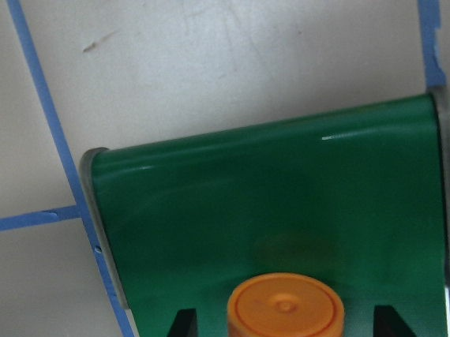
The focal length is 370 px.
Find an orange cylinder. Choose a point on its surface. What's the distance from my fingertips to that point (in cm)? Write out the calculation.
Where the fingertips would meet: pixel (283, 322), depth: about 16.0 cm
Orange cylinder: pixel (285, 316), depth: about 14.2 cm
Ahead = object depth - fingertip depth = 14.2 - 16.0 = -1.8 cm
Right of the fingertips: about -0.1 cm
Down from the fingertips: about -0.9 cm
Total distance = sqrt(ahead^2 + right^2 + down^2) = sqrt((-1.8)^2 + (-0.1)^2 + (-0.9)^2) = 2.0 cm
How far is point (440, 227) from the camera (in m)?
0.143
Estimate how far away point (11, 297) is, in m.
0.308
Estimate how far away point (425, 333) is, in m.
0.159
